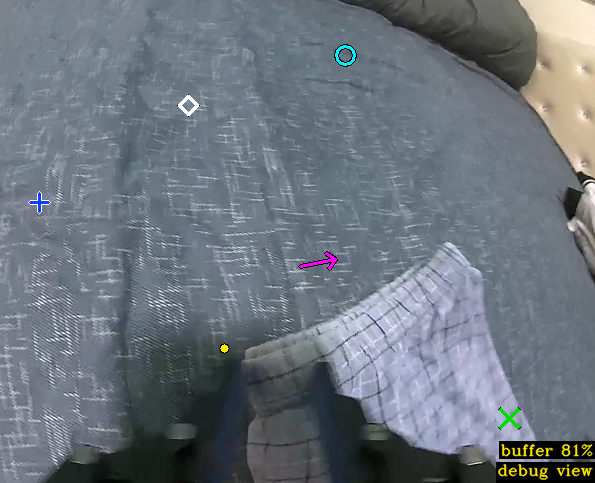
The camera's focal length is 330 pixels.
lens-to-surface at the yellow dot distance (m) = 0.147
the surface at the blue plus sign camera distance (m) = 0.140
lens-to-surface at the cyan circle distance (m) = 0.376
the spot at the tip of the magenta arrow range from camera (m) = 0.200
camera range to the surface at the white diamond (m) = 0.221
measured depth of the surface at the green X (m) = 0.189
